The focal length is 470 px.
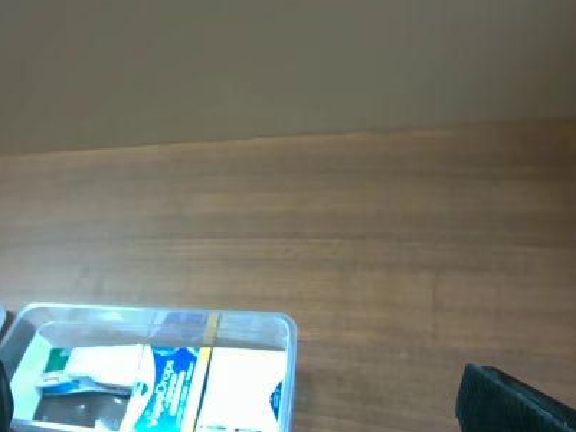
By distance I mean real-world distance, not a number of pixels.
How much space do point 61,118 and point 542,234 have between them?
79.4 centimetres

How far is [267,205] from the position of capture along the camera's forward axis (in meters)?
0.708

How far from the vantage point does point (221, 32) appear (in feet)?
2.235

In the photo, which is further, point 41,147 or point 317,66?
point 41,147

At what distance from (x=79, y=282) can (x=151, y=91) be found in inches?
13.29

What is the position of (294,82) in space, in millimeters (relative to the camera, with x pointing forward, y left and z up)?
(738, -8, 210)

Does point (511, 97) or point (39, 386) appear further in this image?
point (511, 97)

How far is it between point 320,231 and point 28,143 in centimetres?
62.8

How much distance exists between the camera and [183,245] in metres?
0.673

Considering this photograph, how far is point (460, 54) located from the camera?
0.682m

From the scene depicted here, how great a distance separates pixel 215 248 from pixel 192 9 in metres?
0.345

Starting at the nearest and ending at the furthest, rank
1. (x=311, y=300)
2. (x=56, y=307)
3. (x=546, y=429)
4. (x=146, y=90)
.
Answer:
1. (x=546, y=429)
2. (x=56, y=307)
3. (x=311, y=300)
4. (x=146, y=90)

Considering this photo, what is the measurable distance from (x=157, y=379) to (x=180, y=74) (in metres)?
0.484

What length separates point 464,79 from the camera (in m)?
0.713

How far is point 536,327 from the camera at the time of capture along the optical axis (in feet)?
1.716

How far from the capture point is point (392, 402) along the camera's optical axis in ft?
1.590

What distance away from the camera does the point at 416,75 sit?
0.712 m

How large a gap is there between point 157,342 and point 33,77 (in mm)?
547

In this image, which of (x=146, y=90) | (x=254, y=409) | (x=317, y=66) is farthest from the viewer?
(x=146, y=90)

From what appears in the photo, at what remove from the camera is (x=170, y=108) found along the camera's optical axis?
793 millimetres

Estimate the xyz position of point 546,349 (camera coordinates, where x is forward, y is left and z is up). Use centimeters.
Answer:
(50.5, -26.5, -13.7)

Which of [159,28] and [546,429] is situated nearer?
[546,429]

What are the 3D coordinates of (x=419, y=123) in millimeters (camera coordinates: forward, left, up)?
(777, -211, 151)
